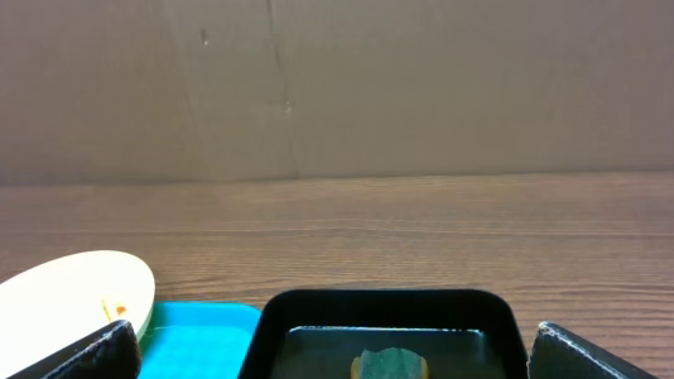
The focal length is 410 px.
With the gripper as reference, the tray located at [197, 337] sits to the left.
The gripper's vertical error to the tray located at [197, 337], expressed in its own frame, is 19.1 cm down.
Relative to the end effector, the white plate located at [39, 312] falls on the left.
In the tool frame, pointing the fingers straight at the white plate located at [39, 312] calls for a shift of 28.1 cm to the left and 19.4 cm down.
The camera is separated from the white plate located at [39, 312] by 38.7 cm.
